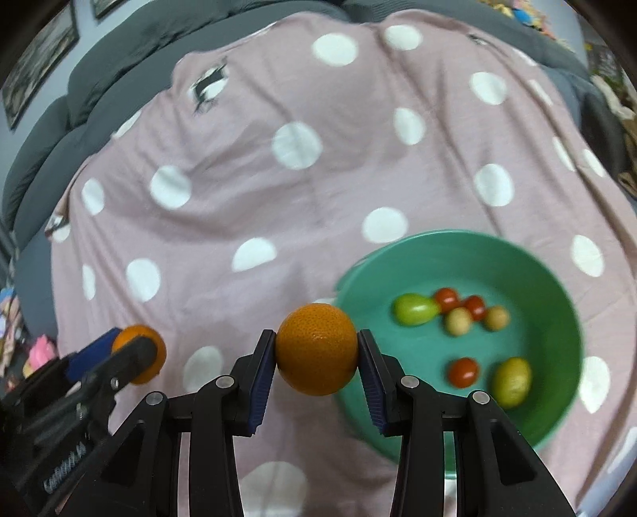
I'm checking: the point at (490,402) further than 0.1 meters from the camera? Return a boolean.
false

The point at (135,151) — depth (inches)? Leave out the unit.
10.9

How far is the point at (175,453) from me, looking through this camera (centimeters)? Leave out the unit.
5.4

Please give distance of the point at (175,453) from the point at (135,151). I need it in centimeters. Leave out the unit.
41.8

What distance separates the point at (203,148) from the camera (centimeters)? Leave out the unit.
28.9

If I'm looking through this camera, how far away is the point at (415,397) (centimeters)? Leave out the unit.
6.8

